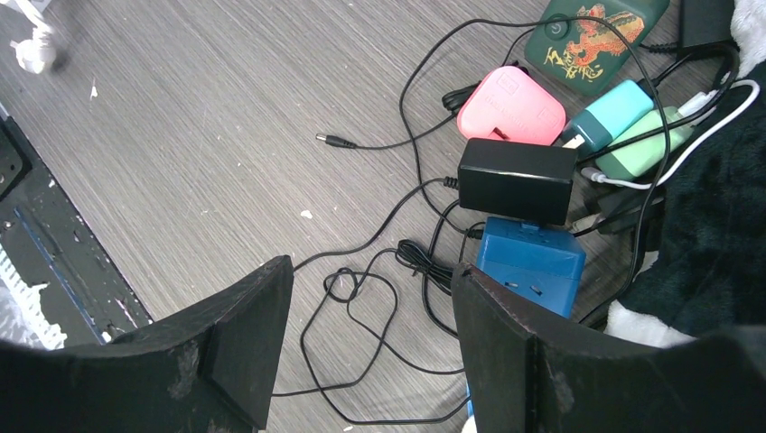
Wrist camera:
Prompt: Which object has the larger distance to the gripper's fingertips, the black adapter or the green plug at (639, 147)?
Response: the green plug

Prompt: In the picture, would the pink plug at (510, 107) be moved right or left to get to the green plug at (639, 147)?
Response: right

Prompt: Should the robot shift its gripper right or left to close the space between the gripper and the teal plug at (607, 111)?
Response: right

Prompt: Does the blue power strip lie to the left of the gripper?
Response: no

Prompt: In this photo, which way must the black adapter travel vertically to reach the pink plug at (510, 107): up or down?
Response: up

